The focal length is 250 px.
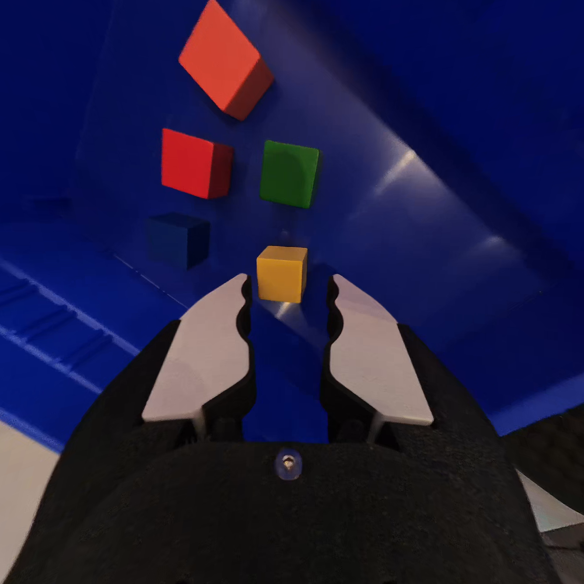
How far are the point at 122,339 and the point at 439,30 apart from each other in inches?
7.65

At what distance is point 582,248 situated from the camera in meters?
0.11

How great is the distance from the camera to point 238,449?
5.1cm

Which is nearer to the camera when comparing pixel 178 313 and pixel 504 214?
pixel 504 214

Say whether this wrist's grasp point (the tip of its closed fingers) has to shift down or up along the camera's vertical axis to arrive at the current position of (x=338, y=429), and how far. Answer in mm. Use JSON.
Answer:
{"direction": "down", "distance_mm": 104}

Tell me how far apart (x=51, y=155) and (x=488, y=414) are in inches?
10.85

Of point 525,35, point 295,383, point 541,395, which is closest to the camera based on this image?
point 525,35

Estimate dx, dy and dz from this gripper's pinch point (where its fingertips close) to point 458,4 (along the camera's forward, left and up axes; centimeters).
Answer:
(-7.8, -4.6, 7.0)

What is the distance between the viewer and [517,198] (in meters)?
0.12

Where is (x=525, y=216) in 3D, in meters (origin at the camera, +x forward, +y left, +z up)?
(0.122, -0.116, 0.038)

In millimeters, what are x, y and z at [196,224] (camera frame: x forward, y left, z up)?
(141, 55, 39)

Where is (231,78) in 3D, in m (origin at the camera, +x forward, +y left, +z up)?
(0.100, 0.025, 0.087)

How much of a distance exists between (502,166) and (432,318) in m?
0.09

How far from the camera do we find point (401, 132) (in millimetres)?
119

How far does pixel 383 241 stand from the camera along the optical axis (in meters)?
0.14

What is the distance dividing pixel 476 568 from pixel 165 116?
0.19m

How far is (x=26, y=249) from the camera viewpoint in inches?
5.62

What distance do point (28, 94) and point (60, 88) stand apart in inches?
0.57

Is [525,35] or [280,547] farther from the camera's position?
[525,35]

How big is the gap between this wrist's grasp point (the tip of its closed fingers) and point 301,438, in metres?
0.11

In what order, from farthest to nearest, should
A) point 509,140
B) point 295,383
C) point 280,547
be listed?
point 295,383 → point 509,140 → point 280,547

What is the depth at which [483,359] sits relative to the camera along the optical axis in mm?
142

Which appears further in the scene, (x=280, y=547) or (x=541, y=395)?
(x=541, y=395)

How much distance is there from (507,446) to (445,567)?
0.633 ft

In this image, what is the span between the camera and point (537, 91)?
0.229ft

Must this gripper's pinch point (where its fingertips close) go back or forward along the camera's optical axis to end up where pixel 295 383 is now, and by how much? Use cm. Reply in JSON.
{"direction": "forward", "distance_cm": 5.7}

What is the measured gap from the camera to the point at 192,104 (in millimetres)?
129
